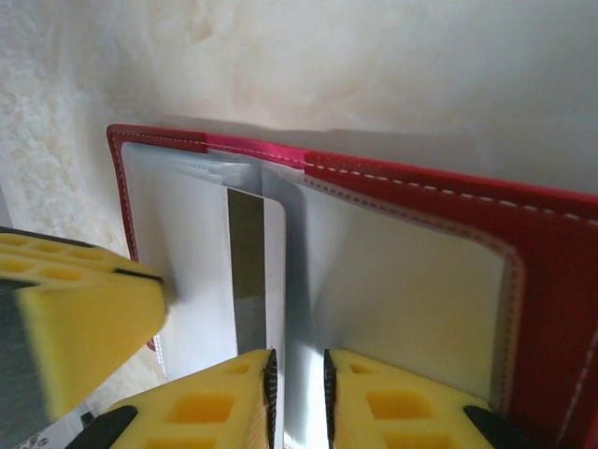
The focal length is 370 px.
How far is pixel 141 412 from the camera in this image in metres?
0.06

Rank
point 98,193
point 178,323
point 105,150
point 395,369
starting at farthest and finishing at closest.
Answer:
point 98,193 > point 105,150 > point 178,323 > point 395,369

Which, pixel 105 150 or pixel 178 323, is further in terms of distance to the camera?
pixel 105 150

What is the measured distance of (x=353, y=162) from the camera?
0.07 meters

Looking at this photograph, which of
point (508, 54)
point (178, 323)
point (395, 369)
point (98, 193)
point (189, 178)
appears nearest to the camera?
point (508, 54)

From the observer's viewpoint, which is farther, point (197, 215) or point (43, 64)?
point (43, 64)

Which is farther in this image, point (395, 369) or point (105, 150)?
point (105, 150)

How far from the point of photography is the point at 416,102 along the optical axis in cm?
6.5

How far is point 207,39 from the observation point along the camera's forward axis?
10.1 centimetres

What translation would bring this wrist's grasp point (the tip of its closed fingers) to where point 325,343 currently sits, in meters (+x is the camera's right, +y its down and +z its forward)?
(0.006, -0.006, 0.001)

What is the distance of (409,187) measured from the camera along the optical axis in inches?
2.62

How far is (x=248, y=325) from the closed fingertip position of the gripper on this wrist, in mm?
19

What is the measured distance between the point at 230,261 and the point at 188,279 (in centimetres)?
2.8

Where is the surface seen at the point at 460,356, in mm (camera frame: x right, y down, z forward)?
(30, 24, 68)

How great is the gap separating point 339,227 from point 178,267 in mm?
66

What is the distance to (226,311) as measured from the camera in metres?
0.11

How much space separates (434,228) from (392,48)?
3.3 centimetres

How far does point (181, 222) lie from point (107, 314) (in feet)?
0.11

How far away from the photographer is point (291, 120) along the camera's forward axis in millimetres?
87

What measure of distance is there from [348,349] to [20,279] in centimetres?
8.4

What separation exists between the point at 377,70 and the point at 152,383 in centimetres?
22.4

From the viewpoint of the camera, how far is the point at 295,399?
0.354 ft

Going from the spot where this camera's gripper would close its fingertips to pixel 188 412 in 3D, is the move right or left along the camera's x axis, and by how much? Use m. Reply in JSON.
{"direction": "left", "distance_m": 0.022}

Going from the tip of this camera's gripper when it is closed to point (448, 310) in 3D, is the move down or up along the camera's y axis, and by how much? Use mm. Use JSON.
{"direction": "up", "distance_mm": 20}

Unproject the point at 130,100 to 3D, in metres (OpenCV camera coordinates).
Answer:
(-0.066, -0.050, 0.143)

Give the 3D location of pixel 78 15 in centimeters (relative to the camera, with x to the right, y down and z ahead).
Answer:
(-9.6, -9.2, 15.7)

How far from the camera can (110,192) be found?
18.6 cm
